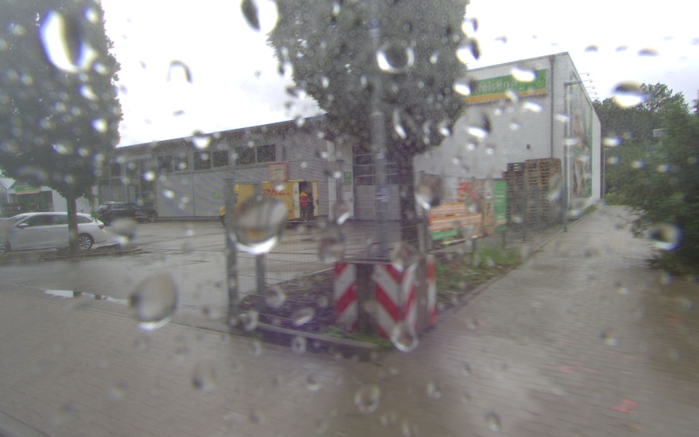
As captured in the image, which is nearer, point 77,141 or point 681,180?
point 681,180

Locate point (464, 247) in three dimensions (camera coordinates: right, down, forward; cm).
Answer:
(229, 55, 858)

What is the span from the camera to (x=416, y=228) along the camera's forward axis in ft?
27.2

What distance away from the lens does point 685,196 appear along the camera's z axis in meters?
6.64

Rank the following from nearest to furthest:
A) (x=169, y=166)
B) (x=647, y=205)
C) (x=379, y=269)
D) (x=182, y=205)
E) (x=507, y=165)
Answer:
1. (x=379, y=269)
2. (x=647, y=205)
3. (x=507, y=165)
4. (x=182, y=205)
5. (x=169, y=166)

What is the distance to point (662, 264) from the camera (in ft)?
24.2

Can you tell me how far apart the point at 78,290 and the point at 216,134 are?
2828 centimetres

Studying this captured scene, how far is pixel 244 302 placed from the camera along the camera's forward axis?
6081 mm

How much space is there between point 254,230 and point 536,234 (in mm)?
11749

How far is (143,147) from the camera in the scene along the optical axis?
40930 mm

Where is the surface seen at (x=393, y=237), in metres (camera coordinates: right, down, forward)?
(0.61, 0.26, 6.01)

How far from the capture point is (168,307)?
262 inches

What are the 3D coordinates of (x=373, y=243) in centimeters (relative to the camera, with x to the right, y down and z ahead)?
(85, 83, 1516)

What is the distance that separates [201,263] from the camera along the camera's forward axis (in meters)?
11.8

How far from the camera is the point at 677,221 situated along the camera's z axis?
22.7 feet

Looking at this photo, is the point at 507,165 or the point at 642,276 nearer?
the point at 642,276

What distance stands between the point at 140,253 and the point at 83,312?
35.9ft

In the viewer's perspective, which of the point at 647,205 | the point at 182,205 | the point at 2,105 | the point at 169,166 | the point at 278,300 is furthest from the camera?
the point at 169,166

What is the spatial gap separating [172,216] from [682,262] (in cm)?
3902

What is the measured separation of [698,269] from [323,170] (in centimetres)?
2474

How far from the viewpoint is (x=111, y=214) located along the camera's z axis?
35.0 metres

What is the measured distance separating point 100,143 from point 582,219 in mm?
20150

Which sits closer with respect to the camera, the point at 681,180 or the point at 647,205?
the point at 681,180
